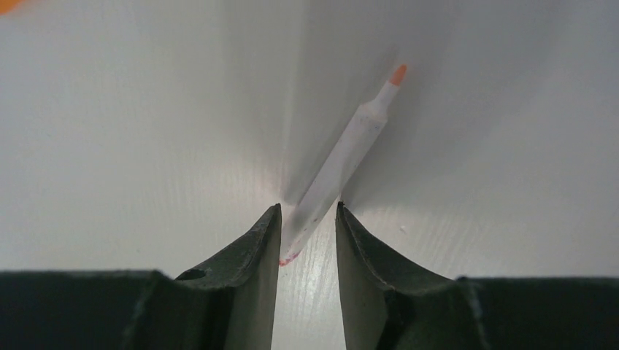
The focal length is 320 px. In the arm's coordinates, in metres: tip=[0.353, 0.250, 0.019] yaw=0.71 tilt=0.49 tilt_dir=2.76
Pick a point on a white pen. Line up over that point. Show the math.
White pen: pixel (341, 162)
Going straight down, the gripper lands at: (312, 203)
Gap right in the picture ≈ 0.014 m
Gap up in the picture ≈ 0.024 m
Picture right, in the arm's axes = (cos(yaw), sin(yaw)) = (cos(0.71), sin(0.71)) = (0.758, 0.652)
Picture up, in the arm's axes = (-sin(yaw), cos(yaw)) = (-0.652, 0.758)
Move = gap right × picture right + gap up × picture up = 0.014 × (0.758, 0.652) + 0.024 × (-0.652, 0.758) = (-0.005, 0.027) m
New position = tip + move = (0.353, 0.250) + (-0.005, 0.027) = (0.348, 0.277) m
Length of the move = √((-0.005)² + 0.027²) = 0.027 m
Lined up already (within 0.02 m)? 0.027 ≥ 0.02, so no
